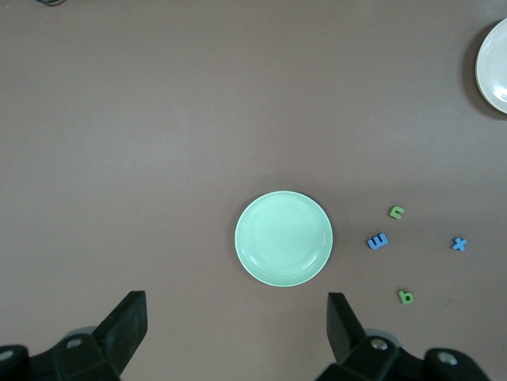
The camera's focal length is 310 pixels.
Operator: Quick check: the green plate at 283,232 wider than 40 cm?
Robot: No
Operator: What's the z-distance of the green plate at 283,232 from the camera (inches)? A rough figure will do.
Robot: That's 26 in.
